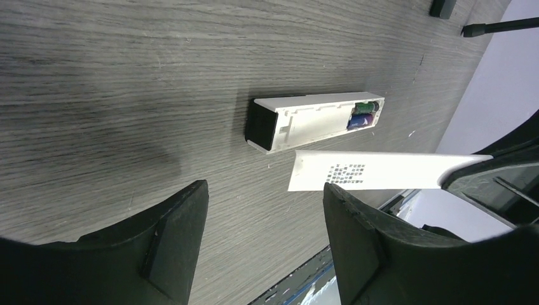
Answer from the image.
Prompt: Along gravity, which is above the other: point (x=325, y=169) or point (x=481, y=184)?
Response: point (x=481, y=184)

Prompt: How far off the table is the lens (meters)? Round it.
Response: 0.12

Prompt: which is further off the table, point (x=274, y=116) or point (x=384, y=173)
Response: point (x=384, y=173)

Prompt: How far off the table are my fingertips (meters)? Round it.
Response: 0.04

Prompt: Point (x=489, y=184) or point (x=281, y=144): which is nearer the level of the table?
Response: point (x=281, y=144)

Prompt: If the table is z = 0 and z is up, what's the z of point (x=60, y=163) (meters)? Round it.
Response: 0.00

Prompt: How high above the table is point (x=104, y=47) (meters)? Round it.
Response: 0.00

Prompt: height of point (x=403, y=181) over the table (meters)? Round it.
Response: 0.08

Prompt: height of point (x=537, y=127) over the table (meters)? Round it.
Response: 0.13

